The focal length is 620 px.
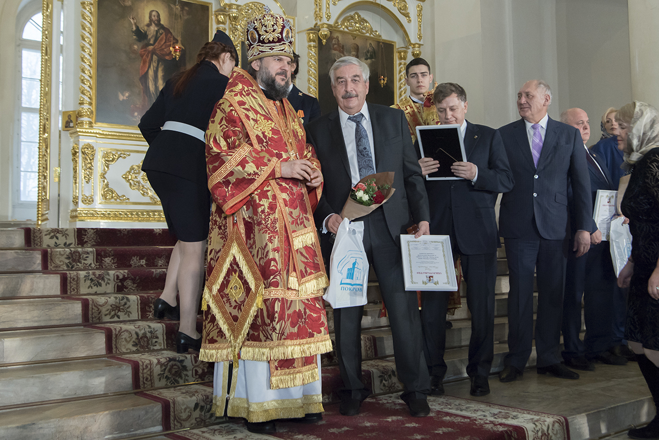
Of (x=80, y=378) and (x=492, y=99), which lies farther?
(x=492, y=99)

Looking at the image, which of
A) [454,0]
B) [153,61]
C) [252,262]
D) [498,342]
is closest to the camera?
[252,262]

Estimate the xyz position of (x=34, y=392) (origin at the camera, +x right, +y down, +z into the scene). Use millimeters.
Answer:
(-1409, 823, 2949)

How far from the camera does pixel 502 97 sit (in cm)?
860

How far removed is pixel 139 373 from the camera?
3.23 metres

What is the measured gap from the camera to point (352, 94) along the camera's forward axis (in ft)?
10.7

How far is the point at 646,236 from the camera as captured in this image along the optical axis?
114 inches

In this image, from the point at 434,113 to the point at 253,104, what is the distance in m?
1.95

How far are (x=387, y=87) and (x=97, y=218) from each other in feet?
14.9

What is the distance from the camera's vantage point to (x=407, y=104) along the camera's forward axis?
4.60 m

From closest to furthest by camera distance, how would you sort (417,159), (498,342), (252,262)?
(252,262) < (417,159) < (498,342)

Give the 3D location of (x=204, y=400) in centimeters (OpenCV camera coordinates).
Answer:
(-62, 90, 307)

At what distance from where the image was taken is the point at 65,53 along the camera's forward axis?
23.2 feet

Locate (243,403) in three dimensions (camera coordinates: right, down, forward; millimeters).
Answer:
(-404, 857, 2877)

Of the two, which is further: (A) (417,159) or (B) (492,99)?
(B) (492,99)

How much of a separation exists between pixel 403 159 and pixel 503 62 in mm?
5978

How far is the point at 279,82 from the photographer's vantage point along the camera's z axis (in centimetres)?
305

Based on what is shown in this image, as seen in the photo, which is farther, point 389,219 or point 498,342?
point 498,342

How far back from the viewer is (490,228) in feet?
12.2

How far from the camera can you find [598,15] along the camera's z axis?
9211 mm

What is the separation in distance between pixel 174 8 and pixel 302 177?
219 inches

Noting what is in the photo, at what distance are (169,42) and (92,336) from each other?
5.02 metres

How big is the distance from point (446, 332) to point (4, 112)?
352 inches
